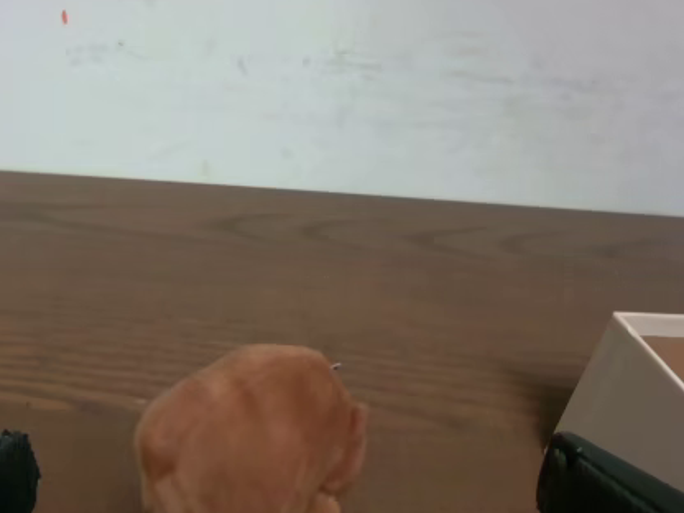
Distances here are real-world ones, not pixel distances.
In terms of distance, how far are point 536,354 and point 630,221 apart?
0.321 metres

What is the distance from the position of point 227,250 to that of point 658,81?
1.536ft

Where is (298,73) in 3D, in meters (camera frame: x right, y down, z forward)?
(-0.045, -0.183, 0.537)

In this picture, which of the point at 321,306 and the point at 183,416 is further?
the point at 321,306

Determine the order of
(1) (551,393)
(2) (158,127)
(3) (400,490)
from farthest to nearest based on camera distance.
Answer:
(2) (158,127) > (1) (551,393) > (3) (400,490)

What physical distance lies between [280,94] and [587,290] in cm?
34.5

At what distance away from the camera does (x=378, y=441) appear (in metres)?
0.313

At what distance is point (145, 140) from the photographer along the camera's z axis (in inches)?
22.00

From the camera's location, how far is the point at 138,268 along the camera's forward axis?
1.416 feet

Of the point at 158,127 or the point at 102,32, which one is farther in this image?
the point at 158,127

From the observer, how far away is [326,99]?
553 mm

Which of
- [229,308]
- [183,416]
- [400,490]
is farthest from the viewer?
[229,308]

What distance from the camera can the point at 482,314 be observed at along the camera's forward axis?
0.443 m

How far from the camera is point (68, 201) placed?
521 mm

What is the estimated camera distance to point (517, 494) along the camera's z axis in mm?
297

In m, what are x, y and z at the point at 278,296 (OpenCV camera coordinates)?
(-0.052, 0.033, 0.426)

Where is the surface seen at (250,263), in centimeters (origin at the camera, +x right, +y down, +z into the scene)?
(-8.1, 0.7, 46.2)

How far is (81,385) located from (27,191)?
311 millimetres

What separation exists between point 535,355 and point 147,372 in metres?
0.276

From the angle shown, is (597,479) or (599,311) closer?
(597,479)

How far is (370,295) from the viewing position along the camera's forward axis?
0.444 meters

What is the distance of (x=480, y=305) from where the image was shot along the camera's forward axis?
17.92 inches

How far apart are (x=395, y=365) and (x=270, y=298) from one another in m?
0.114
